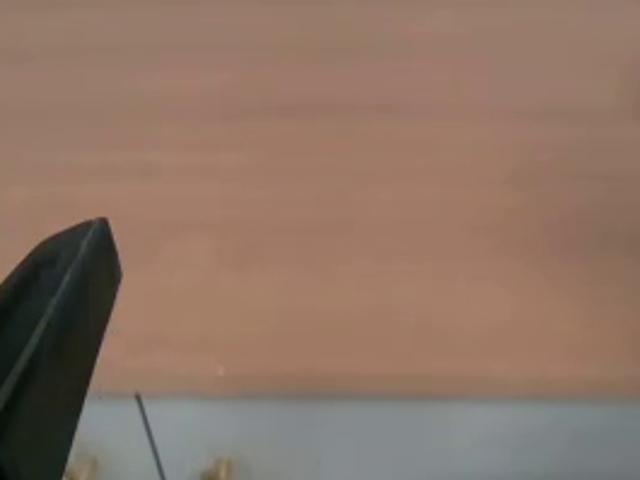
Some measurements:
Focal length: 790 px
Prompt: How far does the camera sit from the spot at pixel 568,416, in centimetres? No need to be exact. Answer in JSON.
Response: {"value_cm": 39}

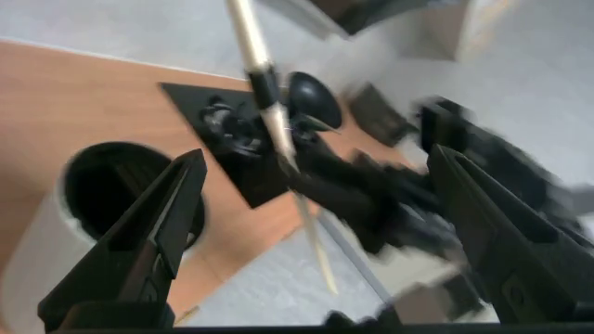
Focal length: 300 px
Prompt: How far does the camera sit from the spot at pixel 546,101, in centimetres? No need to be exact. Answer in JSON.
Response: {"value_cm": 164}

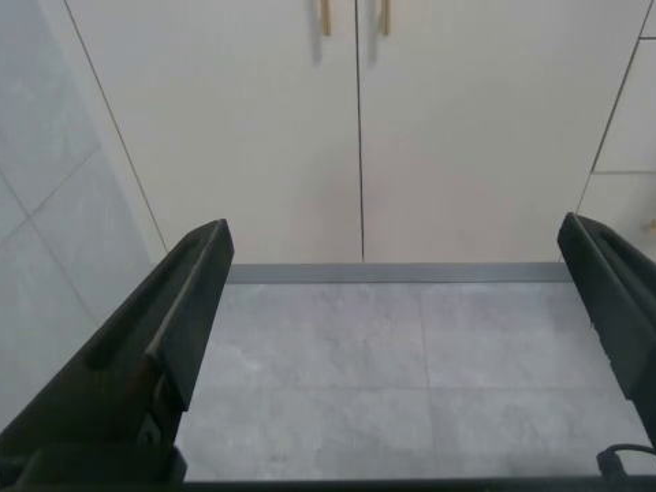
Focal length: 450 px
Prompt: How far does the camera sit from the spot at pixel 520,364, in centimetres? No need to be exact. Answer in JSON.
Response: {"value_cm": 85}

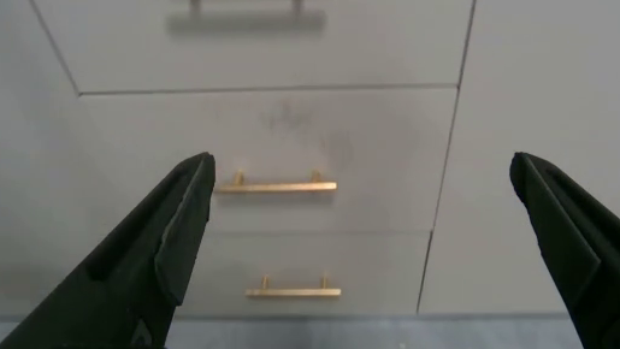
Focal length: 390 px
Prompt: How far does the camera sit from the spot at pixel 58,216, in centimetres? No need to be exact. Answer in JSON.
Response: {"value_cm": 58}

